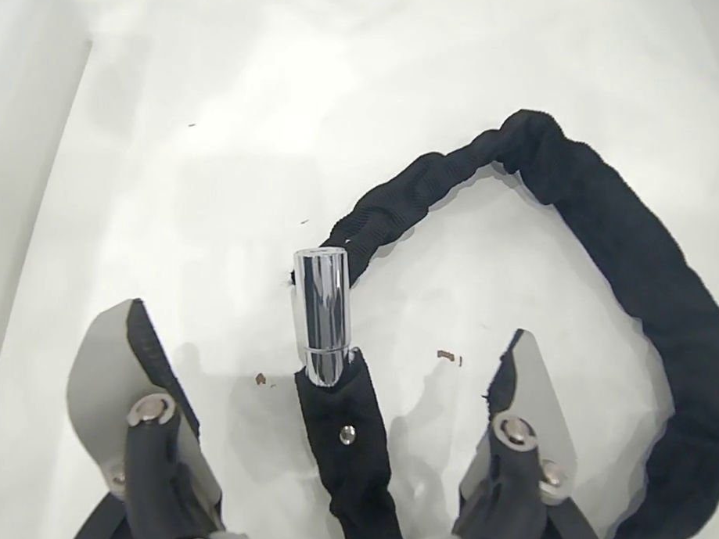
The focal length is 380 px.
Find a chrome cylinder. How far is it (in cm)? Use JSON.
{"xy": [319, 271], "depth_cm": 12.1}
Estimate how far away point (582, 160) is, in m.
0.169
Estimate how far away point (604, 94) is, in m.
0.213
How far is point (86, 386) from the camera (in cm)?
8.6
